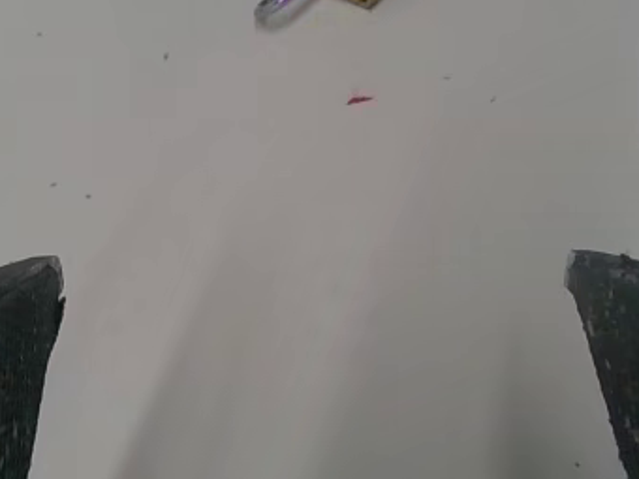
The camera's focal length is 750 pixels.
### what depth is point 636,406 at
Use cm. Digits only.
9.1

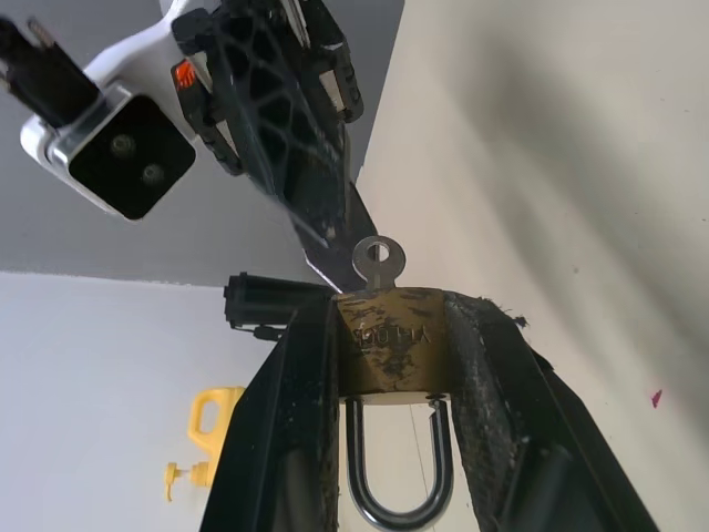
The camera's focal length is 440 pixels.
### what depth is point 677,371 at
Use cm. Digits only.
14.0

